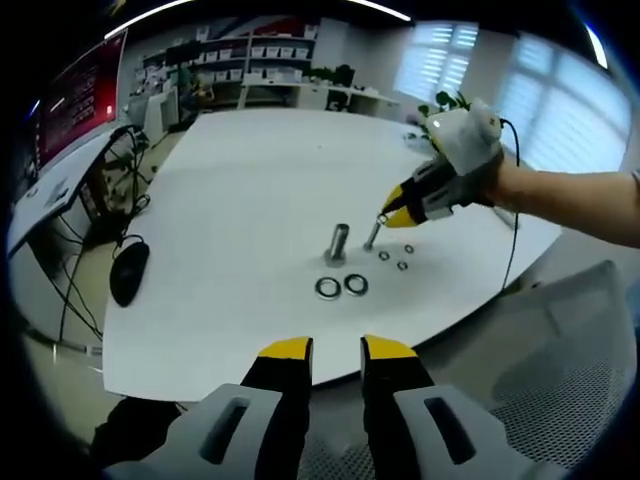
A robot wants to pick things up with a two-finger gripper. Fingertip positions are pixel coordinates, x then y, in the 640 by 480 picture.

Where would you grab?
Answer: [[322, 238], [354, 247]]

